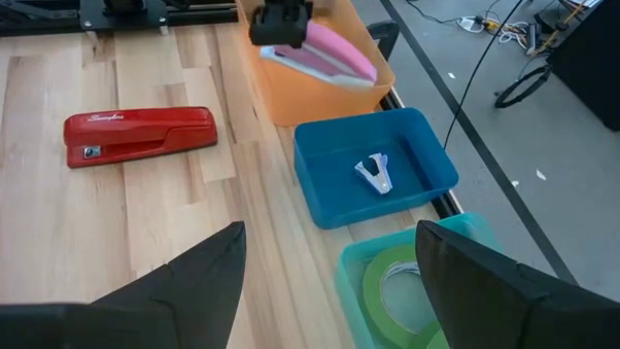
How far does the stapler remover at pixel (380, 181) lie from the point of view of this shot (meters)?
The stapler remover at pixel (380, 181) sits about 0.455 meters away.
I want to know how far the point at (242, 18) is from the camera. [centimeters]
Maybe 52.6 centimeters.
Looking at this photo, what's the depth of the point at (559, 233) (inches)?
It's about 58.7 inches away.
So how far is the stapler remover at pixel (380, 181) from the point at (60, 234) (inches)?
I get 15.3 inches.
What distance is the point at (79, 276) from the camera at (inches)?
Estimated at 13.6 inches.
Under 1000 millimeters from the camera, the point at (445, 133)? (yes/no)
no
